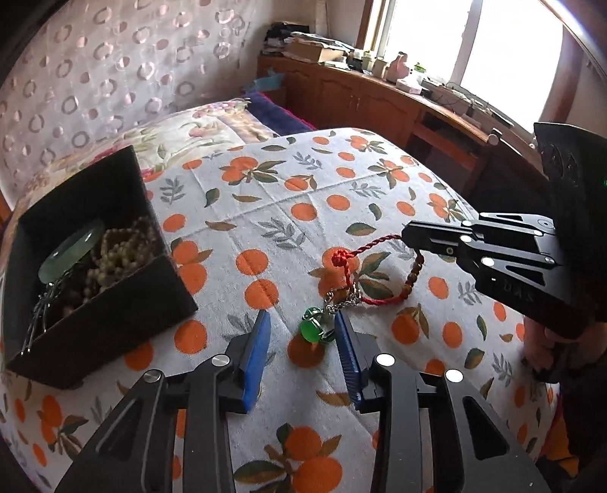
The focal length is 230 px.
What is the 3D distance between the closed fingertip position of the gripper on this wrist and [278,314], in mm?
15

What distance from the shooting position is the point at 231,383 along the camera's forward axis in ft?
0.226

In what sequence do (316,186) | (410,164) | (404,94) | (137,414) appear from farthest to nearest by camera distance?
1. (404,94)
2. (410,164)
3. (316,186)
4. (137,414)

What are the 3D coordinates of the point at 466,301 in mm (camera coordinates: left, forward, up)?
(-137, 158, -36)

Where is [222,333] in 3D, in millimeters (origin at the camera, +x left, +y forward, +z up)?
(45, 122, -42)

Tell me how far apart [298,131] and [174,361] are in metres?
0.965

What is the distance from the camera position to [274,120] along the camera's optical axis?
0.926 metres

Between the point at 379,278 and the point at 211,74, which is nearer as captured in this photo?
the point at 379,278

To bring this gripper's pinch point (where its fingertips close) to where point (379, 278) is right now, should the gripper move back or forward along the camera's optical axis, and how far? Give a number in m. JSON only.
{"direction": "forward", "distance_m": 0.029}

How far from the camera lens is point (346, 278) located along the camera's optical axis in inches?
6.02

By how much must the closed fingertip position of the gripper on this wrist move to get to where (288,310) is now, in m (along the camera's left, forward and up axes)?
(0.008, 0.006, 0.004)

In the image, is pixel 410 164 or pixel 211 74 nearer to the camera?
pixel 410 164

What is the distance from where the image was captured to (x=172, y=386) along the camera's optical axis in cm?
6.4

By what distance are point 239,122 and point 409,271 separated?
1.009 m

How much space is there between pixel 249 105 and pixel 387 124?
29.60 inches

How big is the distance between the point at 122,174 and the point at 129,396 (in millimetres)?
159

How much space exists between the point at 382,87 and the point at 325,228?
124.9 cm

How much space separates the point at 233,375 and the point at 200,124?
1078 mm

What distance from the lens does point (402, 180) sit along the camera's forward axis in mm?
243

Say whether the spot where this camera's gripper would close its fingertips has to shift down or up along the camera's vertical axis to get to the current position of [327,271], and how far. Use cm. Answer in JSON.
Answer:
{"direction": "up", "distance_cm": 2.6}

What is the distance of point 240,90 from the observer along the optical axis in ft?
5.218

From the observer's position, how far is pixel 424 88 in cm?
98.3

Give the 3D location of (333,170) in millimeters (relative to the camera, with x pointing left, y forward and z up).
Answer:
(-32, 229, 91)

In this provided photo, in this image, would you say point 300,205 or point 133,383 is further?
point 300,205

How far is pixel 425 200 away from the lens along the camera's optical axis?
22.8 cm

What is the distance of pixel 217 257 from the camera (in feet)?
0.493

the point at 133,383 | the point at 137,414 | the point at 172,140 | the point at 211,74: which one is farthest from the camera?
the point at 211,74
